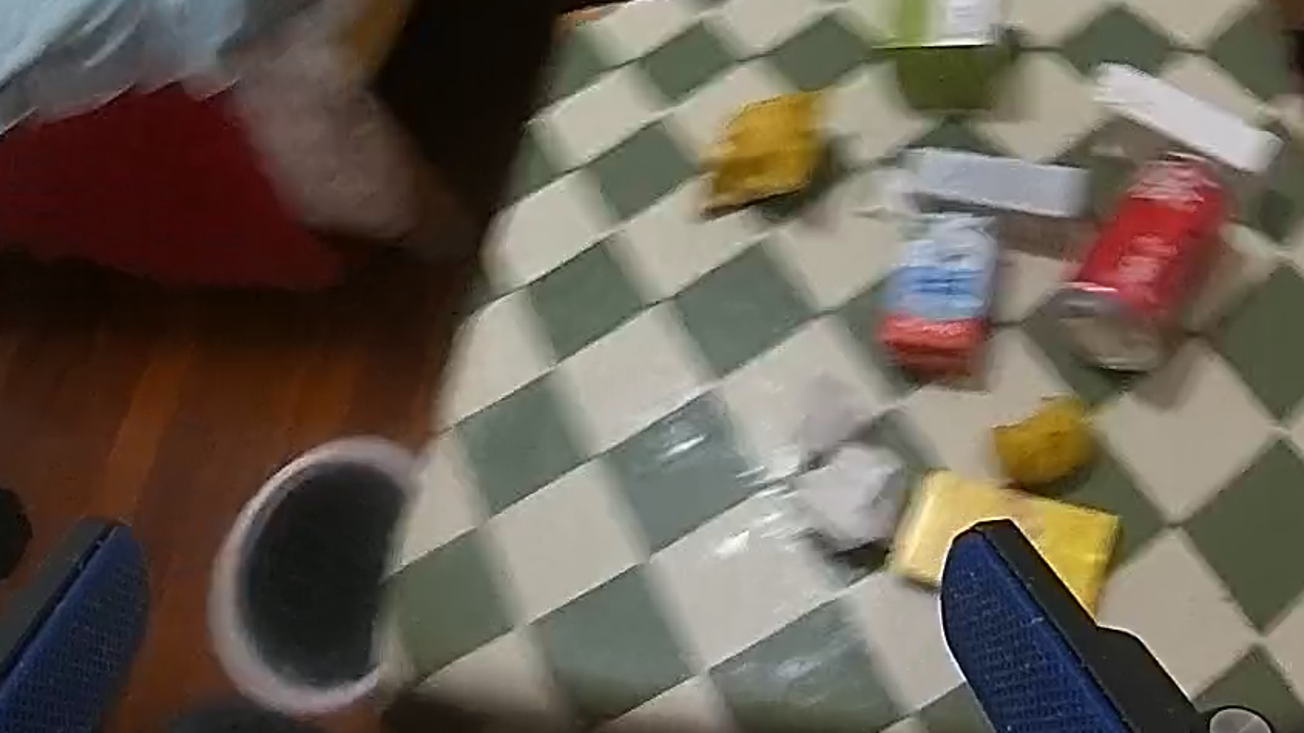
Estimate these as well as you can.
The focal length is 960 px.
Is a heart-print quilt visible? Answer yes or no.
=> No
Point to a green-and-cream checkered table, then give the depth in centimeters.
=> (630, 287), 59.8 centimetres
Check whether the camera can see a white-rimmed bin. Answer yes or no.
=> Yes
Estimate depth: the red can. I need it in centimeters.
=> 38.6
